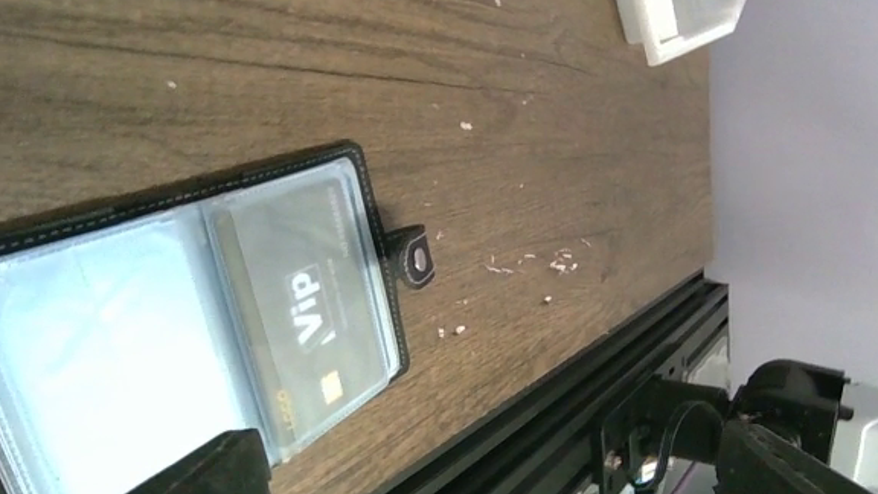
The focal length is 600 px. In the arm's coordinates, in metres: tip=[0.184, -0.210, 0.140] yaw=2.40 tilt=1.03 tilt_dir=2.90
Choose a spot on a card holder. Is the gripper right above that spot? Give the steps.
Card holder: pixel (134, 333)
Where the gripper would land: (130, 369)
Error right in the image ≈ 0.002 m
Error up in the image ≈ 0.010 m
Image right, in the arm's axes = (cos(yaw), sin(yaw)) = (cos(2.40), sin(2.40)) = (-0.737, 0.675)
Image up, in the arm's axes = (-sin(yaw), cos(yaw)) = (-0.675, -0.737)
Move = error right * image right + error up * image up = 0.002 * (-0.737, 0.675) + 0.010 * (-0.675, -0.737) = (-0.008, -0.006) m
Goal = tip + move = (0.184, -0.210) + (-0.008, -0.006) = (0.176, -0.216) m
Distance to move = sqrt((-0.008)^2 + (-0.006)^2) = 0.010 m
Lined up (within 0.02 m)? 0.010 < 0.02, so yes
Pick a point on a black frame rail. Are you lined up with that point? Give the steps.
Black frame rail: pixel (575, 424)
Where the gripper would land: (130, 369)
Error right in the image ≈ 0.298 m
Error up in the image ≈ -0.096 m
Image right, in the arm's axes = (cos(yaw), sin(yaw)) = (cos(2.40), sin(2.40)) = (-0.737, 0.675)
Image up, in the arm's axes = (-sin(yaw), cos(yaw)) = (-0.675, -0.737)
Move = error right * image right + error up * image up = 0.298 * (-0.737, 0.675) + (-0.096) * (-0.675, -0.737) = (-0.155, 0.272) m
Goal = tip + move = (0.184, -0.210) + (-0.155, 0.272) = (0.029, 0.062) m
Distance to move = sqrt((-0.155)^2 + 0.272^2) = 0.313 m
Lined up (within 0.02 m)? 0.313 >= 0.02, so no
